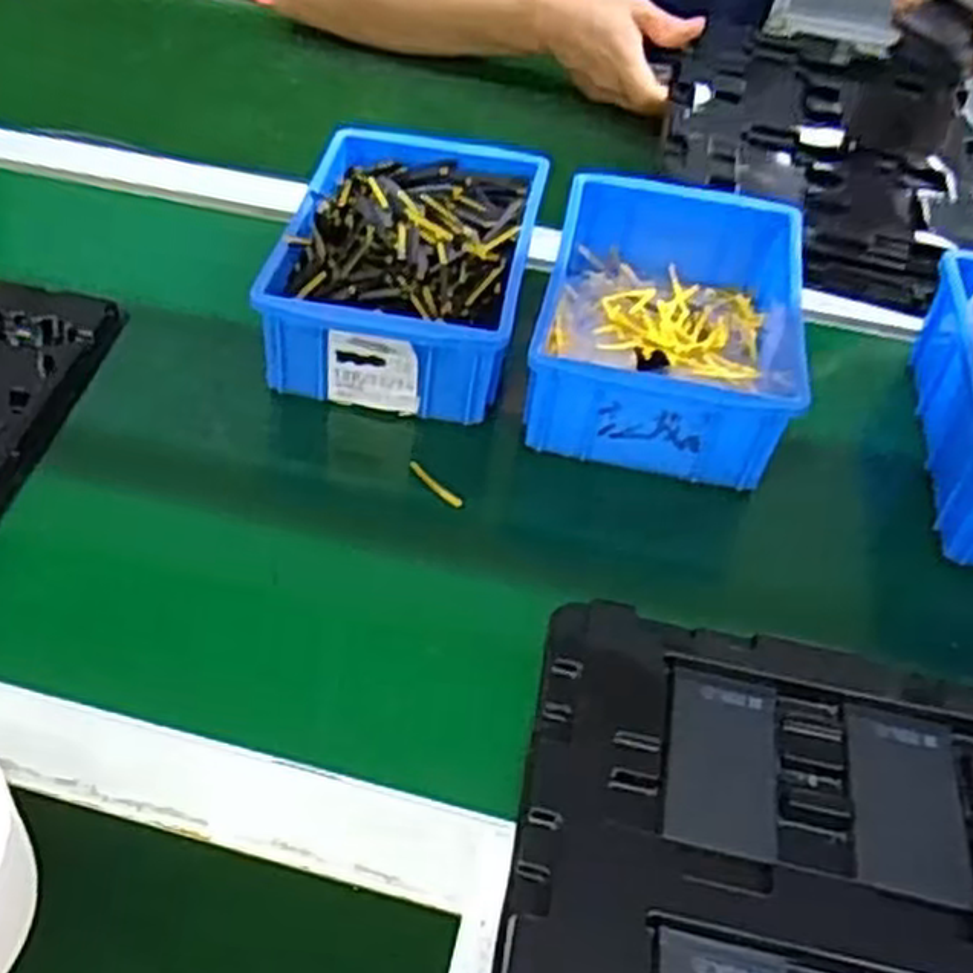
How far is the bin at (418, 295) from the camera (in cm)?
61.2
